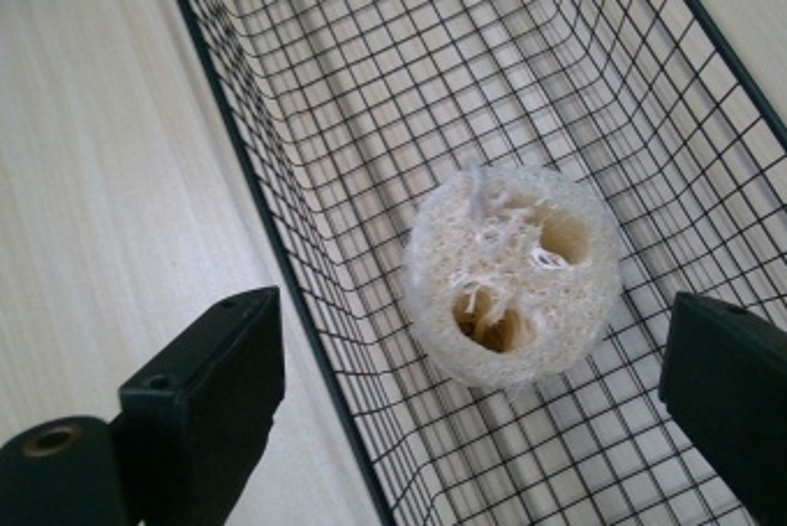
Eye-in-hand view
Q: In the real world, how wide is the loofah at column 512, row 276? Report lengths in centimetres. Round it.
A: Best guess: 6cm.
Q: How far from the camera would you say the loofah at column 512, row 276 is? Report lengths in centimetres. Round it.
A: About 14cm from the camera.
